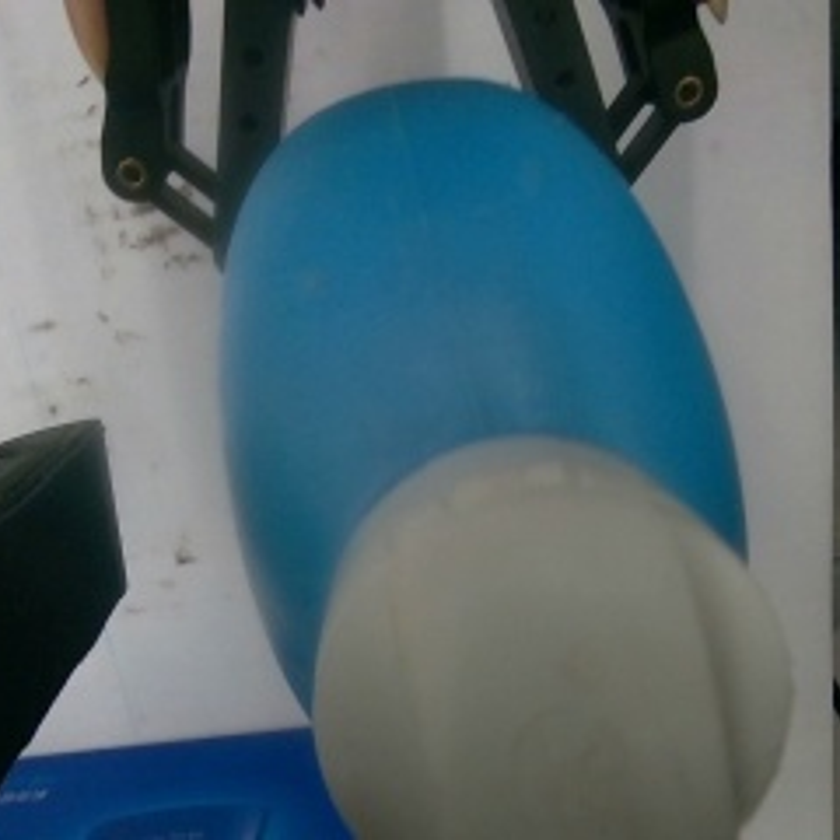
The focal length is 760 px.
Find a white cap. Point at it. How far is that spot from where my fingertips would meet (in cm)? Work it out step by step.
Where the fingertips would meet: at (478, 470), depth: about 11.4 cm
White cap: at (554, 691), depth: about 4.8 cm
Forward = object depth - fingertip depth = 4.8 - 11.4 = -6.6 cm
Right of the fingertips: about -0.1 cm
Down from the fingertips: about 1.0 cm
Distance = sqrt(forward^2 + right^2 + down^2) = sqrt((-6.6)^2 + (-0.1)^2 + 1.0^2) = 6.7 cm
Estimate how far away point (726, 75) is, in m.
0.255
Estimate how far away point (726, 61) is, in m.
0.254
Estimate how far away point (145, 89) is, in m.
0.098
